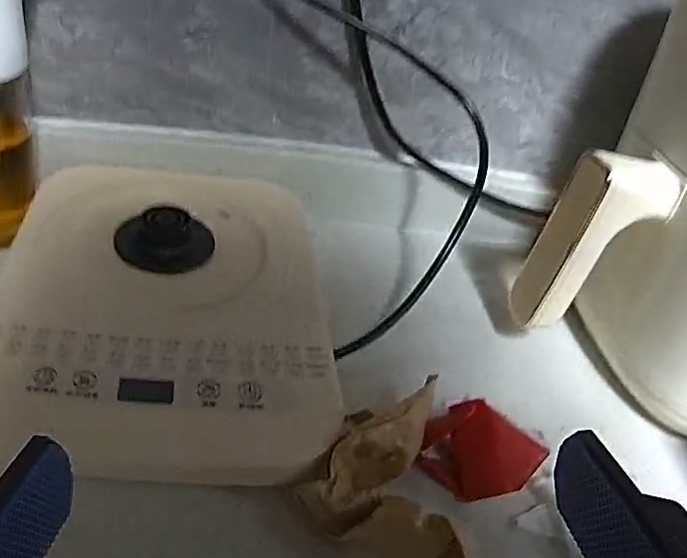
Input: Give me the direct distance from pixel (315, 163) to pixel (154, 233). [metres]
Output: About 0.138 m apart.
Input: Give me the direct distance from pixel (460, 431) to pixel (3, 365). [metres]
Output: About 0.208 m apart.
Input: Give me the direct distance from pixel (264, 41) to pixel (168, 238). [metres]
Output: About 0.145 m apart.
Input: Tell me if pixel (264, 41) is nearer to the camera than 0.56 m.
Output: yes
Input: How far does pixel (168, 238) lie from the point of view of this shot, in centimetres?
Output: I'd say 31.8 cm.
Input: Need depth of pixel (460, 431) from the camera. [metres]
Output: The depth is 0.274 m.
